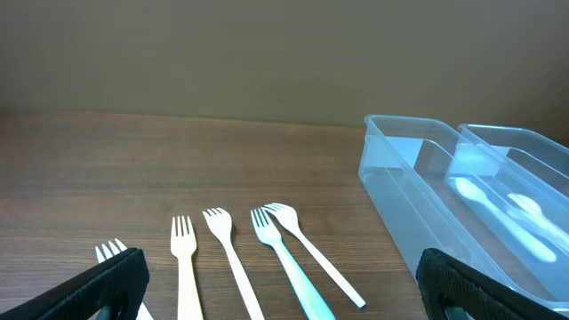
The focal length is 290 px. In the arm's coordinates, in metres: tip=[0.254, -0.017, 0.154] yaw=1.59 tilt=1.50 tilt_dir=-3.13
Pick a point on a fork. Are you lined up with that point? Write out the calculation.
Fork: at (271, 241)
Spot straight below the gripper: below the image
Gap right in the image ≈ 0.003 m
Gap up in the image ≈ 0.171 m
Image right, in the arm's axes = (cos(yaw), sin(yaw)) = (cos(1.59), sin(1.59)) = (-0.019, 1.000)
Image up, in the arm's axes = (-sin(yaw), cos(yaw)) = (-1.000, -0.019)
Move = gap right * image right + gap up * image up = 0.003 * (-0.019, 1.000) + 0.171 * (-1.000, -0.019) = (-0.171, 0.000) m
Goal = tip + move = (0.254, -0.017) + (-0.171, 0.000) = (0.083, -0.017) m
Distance to move = sqrt((-0.171)^2 + 0.000^2) = 0.171 m
Lined up (within 0.02 m)? 0.171 >= 0.02, so no
